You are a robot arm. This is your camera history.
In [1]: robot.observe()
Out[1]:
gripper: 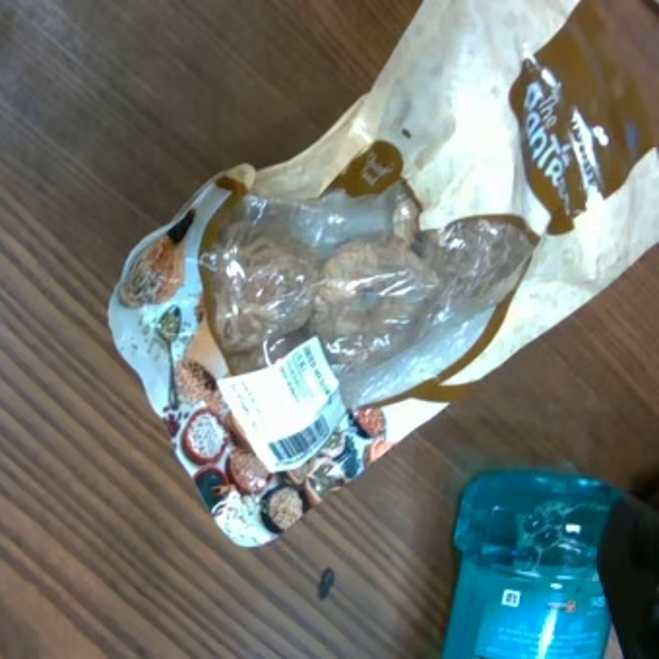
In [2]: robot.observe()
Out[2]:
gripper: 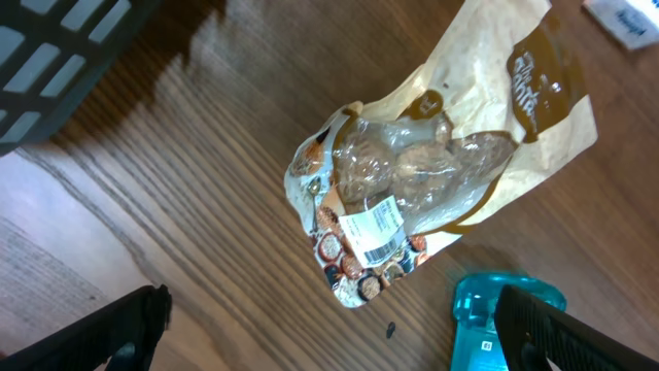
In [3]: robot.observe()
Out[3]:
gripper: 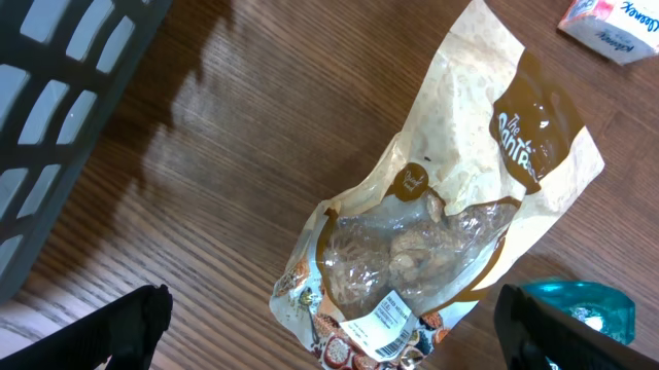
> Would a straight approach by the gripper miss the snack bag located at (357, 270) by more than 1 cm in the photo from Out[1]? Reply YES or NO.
YES
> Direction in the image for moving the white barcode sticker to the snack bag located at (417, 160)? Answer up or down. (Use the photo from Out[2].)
Up
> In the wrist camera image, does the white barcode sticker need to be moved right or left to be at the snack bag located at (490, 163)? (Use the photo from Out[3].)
Right
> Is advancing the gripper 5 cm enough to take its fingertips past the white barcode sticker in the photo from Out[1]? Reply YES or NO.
NO
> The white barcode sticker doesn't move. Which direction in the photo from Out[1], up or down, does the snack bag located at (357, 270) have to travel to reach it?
Down
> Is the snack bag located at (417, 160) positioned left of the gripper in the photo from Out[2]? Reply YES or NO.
NO
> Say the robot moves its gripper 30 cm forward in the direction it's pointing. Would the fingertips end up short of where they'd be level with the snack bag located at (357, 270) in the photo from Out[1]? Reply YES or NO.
NO
